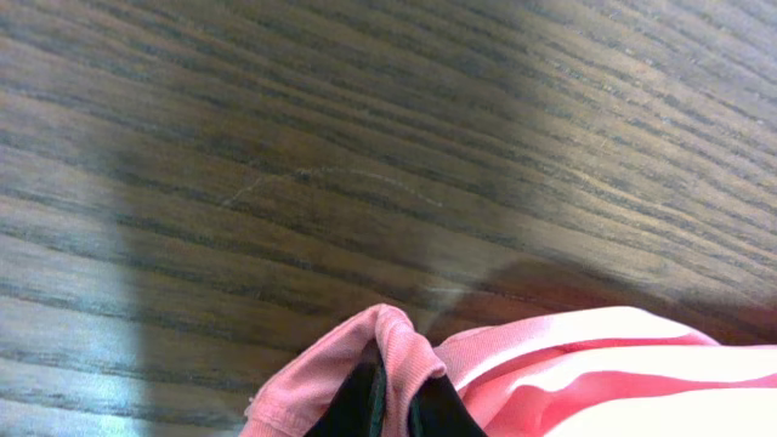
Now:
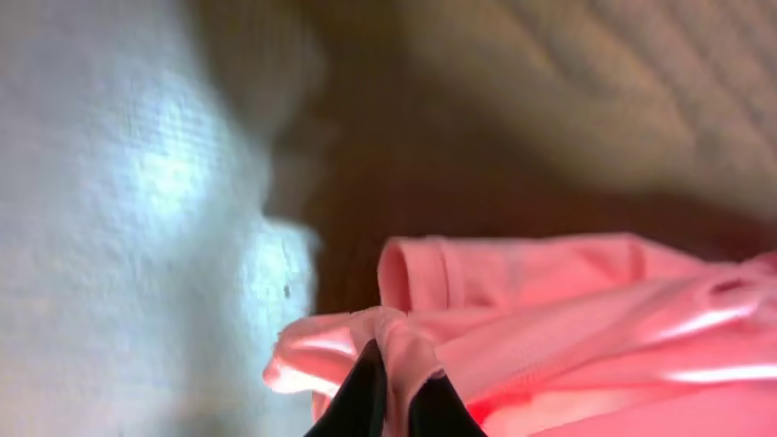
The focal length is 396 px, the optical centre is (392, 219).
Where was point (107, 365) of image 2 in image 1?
out of view
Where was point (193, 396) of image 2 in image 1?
out of view
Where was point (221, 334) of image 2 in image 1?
out of view
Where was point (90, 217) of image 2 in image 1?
out of view
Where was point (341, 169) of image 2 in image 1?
out of view
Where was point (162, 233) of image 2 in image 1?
out of view
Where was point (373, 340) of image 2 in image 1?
on the gripper
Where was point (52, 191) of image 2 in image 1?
out of view
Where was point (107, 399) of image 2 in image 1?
out of view
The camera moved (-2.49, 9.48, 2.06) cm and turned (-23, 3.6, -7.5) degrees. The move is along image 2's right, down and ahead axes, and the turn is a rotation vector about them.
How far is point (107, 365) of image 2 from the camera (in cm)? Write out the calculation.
In image 1: out of view, so can't triangulate
Estimated depth ≈ 15.2 cm
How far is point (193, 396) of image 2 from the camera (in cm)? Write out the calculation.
In image 1: out of view, so can't triangulate
Estimated depth ≈ 17.4 cm
